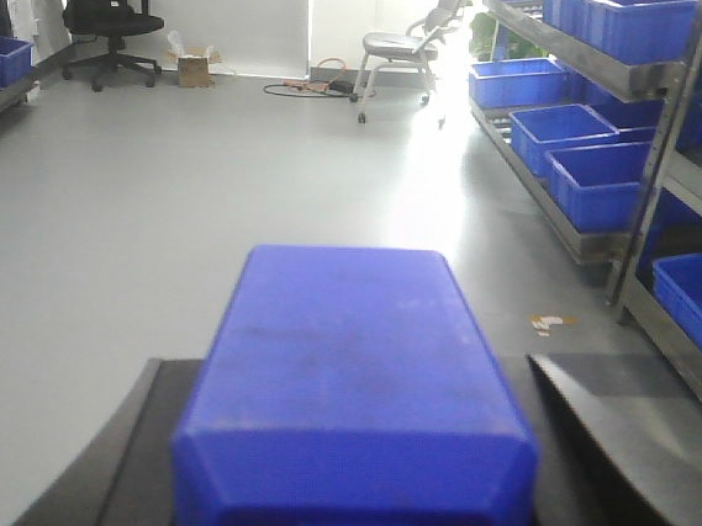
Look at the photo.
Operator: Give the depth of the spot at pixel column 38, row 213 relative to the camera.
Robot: 2279 mm
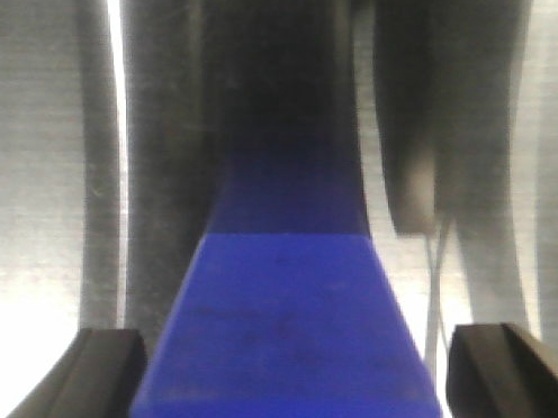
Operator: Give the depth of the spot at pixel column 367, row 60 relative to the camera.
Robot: 131 mm
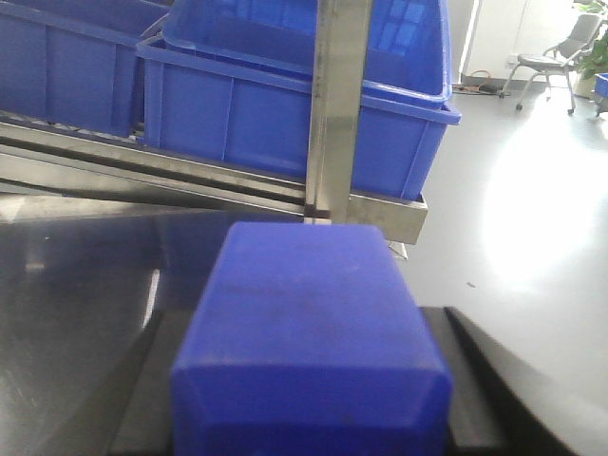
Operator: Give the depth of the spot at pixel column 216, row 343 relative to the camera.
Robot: 76 mm
